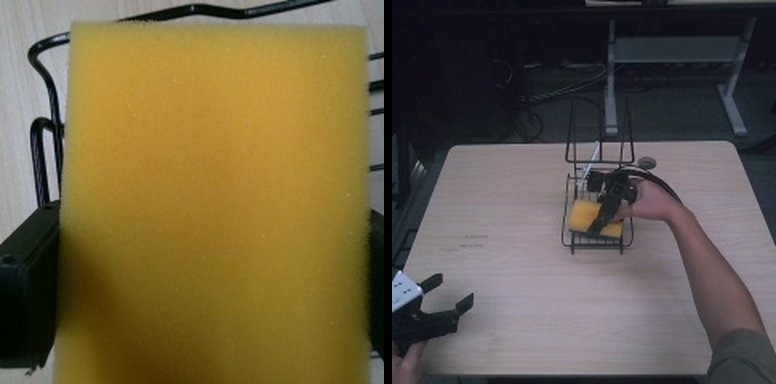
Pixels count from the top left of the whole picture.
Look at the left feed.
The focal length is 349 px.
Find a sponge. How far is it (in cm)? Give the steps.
Location: (213, 160)
Endpoints: (61, 202), (367, 202)
Size in the image = 367 − 61 = 306 px
Actual size ≈ 6.5 cm
Distance from the camera = focal length × actual size ÷ size in the image = 349 × 6.5 ÷ 306 = 7.4 cm
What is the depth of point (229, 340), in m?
0.07
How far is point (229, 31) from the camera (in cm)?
7.2
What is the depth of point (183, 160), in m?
0.07
